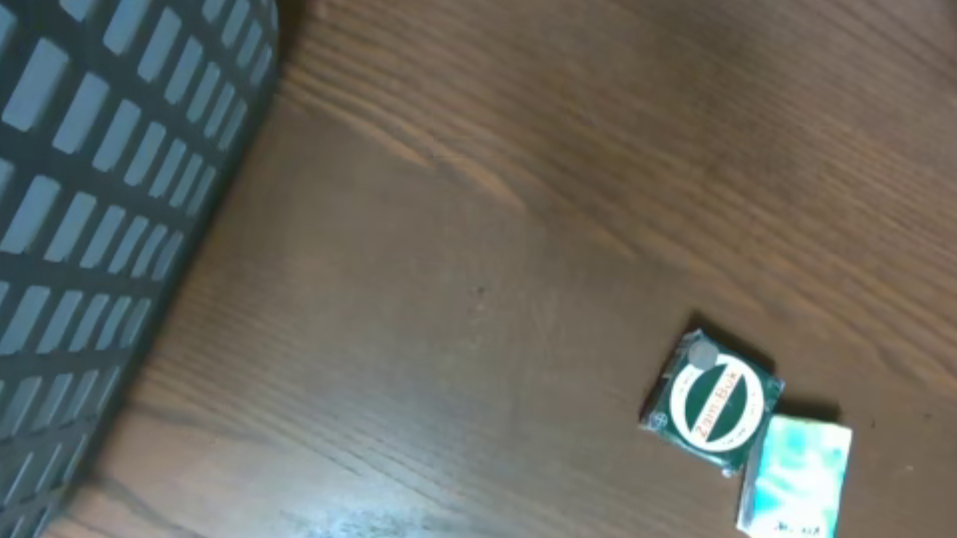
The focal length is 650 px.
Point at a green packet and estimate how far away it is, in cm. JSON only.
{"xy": [710, 405], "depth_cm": 37.7}
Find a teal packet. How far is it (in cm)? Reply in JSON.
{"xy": [790, 505], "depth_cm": 37.7}
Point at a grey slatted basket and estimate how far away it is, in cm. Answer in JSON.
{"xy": [96, 97], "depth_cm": 21.0}
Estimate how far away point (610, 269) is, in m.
0.396
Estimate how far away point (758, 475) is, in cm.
37.9
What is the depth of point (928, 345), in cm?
41.9
